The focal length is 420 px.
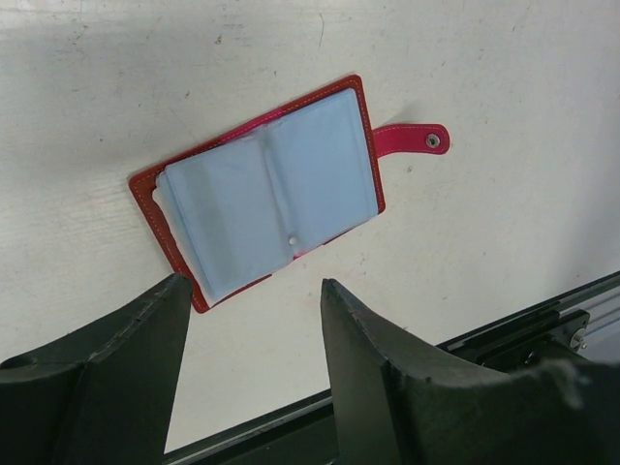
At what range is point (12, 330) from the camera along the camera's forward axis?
22.2 centimetres

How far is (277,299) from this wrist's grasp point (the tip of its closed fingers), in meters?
0.169

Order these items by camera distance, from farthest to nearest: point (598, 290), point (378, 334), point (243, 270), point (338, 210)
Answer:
point (598, 290), point (338, 210), point (243, 270), point (378, 334)

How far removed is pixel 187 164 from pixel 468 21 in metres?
0.226

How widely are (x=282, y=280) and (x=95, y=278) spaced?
0.129 metres

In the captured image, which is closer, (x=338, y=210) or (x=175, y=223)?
(x=175, y=223)

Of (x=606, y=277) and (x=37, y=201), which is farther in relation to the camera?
(x=606, y=277)

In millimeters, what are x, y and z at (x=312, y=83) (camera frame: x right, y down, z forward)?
(1, -93, 264)

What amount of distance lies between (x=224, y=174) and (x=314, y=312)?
0.147 meters

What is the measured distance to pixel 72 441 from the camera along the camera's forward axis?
0.059 m

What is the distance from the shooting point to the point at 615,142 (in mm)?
465

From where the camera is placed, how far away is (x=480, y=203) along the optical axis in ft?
1.286

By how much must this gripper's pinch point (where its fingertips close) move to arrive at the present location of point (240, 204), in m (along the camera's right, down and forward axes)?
(-0.022, -0.036, 0.106)

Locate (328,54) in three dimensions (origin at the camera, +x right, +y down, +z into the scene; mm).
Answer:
(11, -110, 263)

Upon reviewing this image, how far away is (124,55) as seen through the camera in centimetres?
20.4

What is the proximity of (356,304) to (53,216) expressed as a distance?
0.183m

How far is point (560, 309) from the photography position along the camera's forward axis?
21.58 inches

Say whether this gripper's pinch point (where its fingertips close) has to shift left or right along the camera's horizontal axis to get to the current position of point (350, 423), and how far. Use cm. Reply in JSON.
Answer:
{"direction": "right", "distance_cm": 2.9}

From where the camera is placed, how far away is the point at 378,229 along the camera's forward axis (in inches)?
13.37

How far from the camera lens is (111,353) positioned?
0.076m

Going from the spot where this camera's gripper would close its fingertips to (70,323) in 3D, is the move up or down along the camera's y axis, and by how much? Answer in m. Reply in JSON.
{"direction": "down", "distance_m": 0.036}

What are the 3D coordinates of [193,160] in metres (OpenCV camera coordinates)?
(-0.066, -0.041, 0.231)

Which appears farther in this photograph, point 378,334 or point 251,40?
point 251,40

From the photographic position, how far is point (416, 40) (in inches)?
11.50

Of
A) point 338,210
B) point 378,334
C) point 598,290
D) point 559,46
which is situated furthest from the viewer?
point 598,290

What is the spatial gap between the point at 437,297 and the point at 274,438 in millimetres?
199
